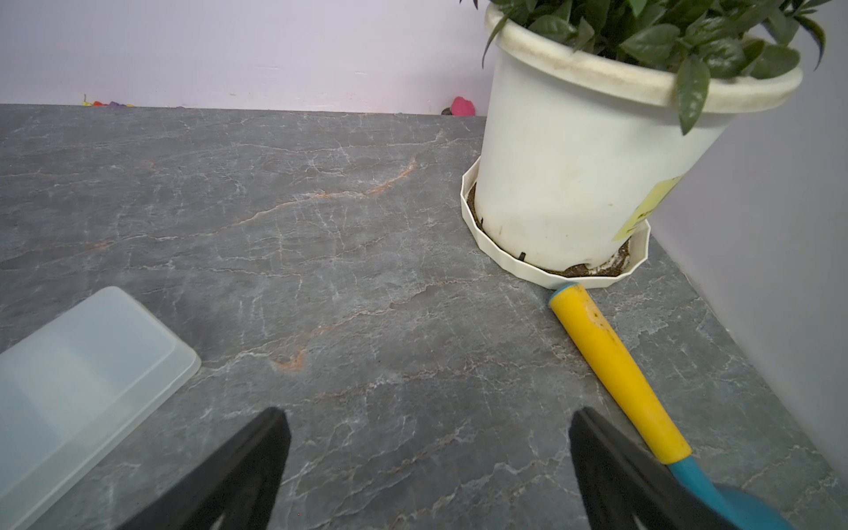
<question>Pulling the garden fork seen at column 615, row 376 toward the side edge of the photo it's closest to: right or left?</question>
<answer>right</answer>
<question>Which way should a virtual pan shift the view, right or left, so that the garden fork seen at column 615, row 376 drifts toward the edge?</question>
<answer>left</answer>
